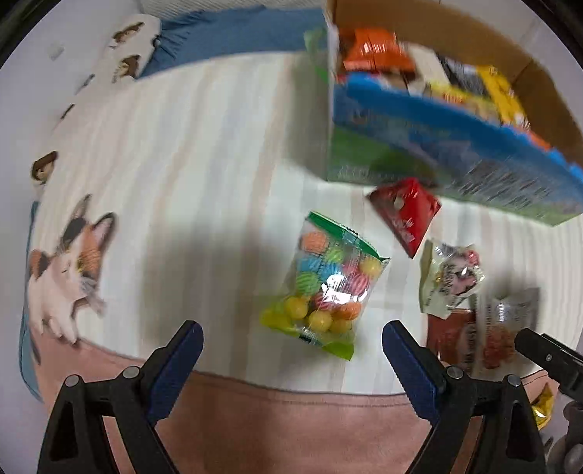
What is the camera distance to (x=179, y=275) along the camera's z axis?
6.83 inches

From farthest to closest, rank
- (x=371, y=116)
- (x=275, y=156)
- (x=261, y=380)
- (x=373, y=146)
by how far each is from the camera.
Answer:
(x=275, y=156) > (x=261, y=380) > (x=373, y=146) > (x=371, y=116)

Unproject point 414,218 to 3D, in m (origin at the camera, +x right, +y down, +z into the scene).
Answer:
(0.091, -0.015, 0.161)

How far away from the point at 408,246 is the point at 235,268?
0.136 m

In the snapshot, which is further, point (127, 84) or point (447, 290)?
point (127, 84)

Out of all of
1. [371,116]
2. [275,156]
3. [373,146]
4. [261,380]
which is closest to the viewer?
[371,116]

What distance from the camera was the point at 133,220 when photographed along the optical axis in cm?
17.9

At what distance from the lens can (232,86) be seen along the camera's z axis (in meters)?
0.212

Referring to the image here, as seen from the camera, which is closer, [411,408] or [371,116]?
[371,116]

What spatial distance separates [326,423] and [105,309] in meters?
0.217

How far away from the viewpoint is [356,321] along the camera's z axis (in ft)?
0.551

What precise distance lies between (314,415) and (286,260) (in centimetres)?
13.2

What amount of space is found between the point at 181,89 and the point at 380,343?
1.043ft

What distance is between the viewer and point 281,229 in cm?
18.3

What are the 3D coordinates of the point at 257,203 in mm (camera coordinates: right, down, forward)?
(-27, -27, 187)

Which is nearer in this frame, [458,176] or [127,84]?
[458,176]

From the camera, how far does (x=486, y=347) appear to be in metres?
0.153

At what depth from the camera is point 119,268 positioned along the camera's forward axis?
0.167m

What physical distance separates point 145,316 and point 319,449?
194 mm

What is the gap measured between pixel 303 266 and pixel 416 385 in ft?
0.387

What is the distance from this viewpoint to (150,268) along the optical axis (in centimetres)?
17.3

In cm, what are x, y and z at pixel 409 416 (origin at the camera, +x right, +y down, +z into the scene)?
(10.8, 15.9, 15.0)

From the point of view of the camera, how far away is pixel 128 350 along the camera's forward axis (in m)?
0.159
